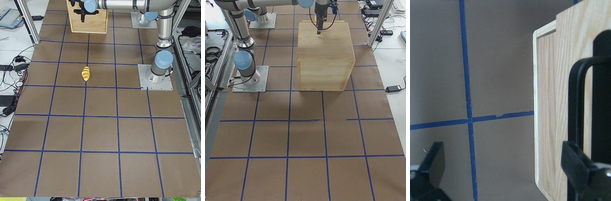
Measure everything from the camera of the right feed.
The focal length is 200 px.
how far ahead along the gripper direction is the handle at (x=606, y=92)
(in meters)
~0.028 m
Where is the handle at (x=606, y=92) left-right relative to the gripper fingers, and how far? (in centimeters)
right 9.4 cm
